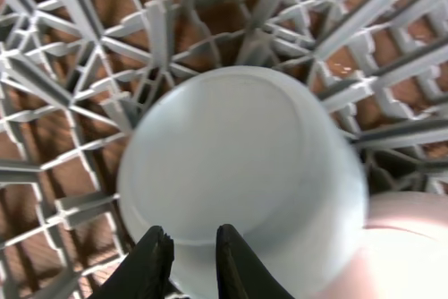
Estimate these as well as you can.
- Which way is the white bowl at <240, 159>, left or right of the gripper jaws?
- My answer: right.
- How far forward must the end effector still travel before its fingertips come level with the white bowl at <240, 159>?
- About 32 millimetres along the axis.
